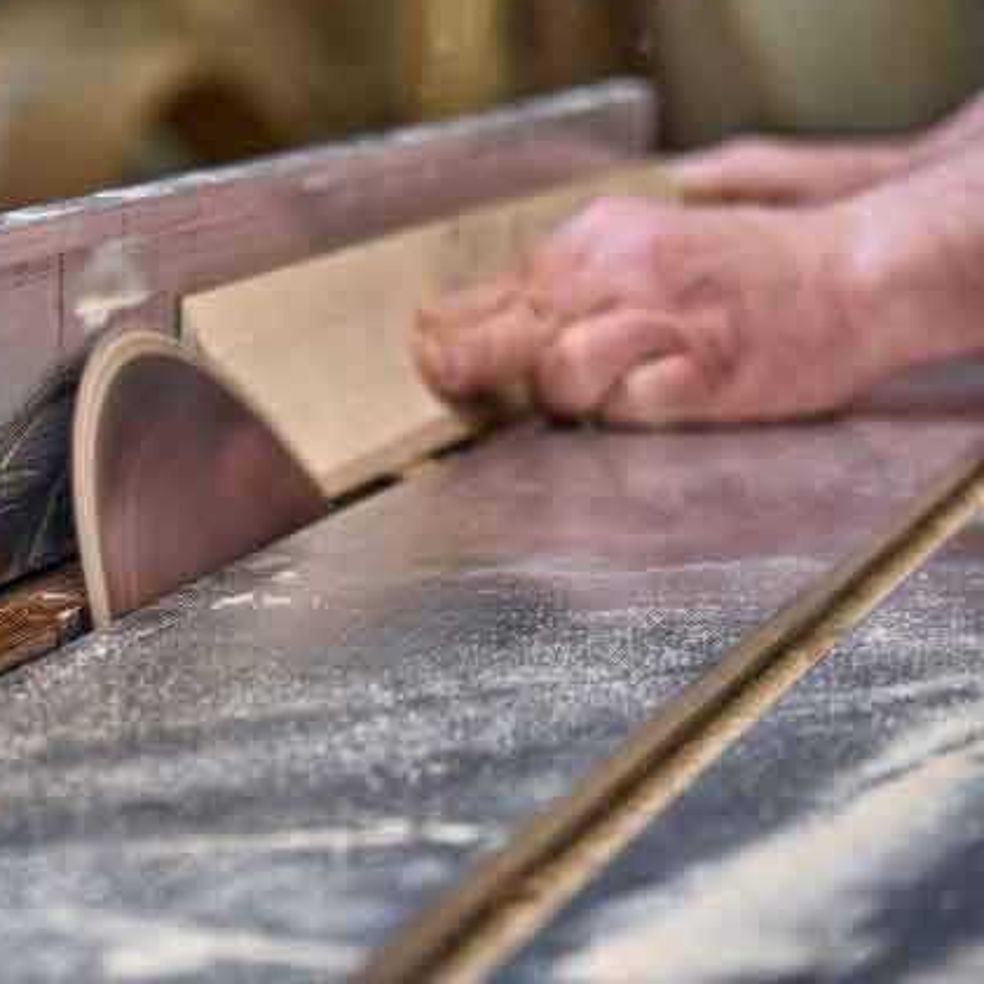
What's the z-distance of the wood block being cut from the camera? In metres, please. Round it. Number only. 1.5
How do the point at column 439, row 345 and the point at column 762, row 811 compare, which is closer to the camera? point at column 762, row 811
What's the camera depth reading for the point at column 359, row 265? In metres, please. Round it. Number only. 1.5
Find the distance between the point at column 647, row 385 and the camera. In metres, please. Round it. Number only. 1.5
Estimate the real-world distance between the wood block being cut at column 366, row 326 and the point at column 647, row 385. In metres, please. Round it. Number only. 0.1
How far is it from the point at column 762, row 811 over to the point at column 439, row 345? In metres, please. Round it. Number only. 0.6
